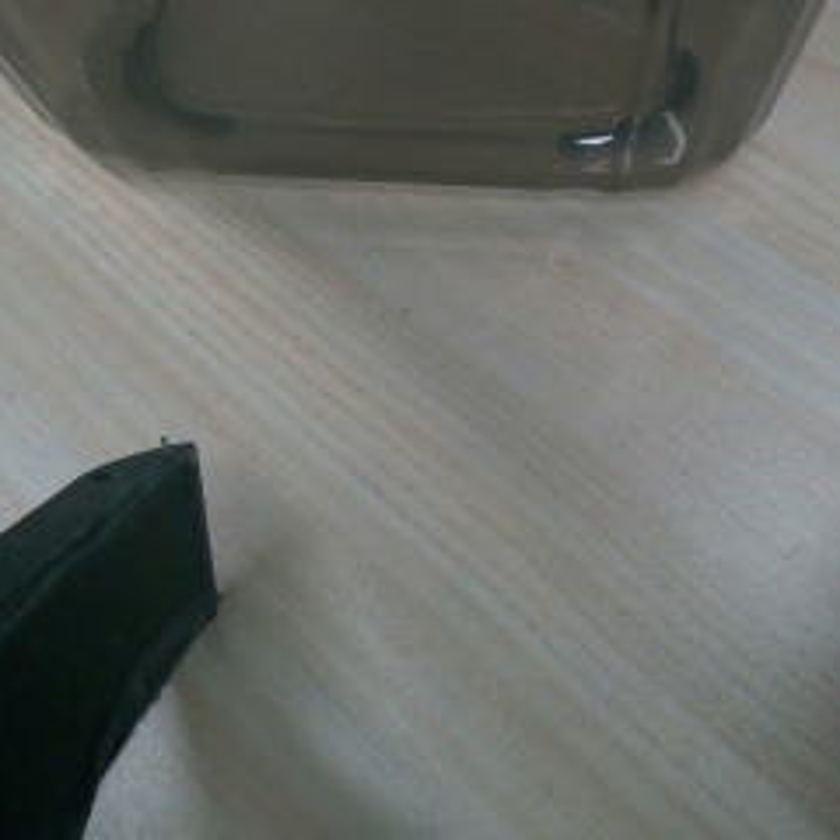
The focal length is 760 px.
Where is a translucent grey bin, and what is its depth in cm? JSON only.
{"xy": [600, 96], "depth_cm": 13.8}
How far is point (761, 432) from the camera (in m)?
0.109
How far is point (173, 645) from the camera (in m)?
0.077
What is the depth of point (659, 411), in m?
0.110
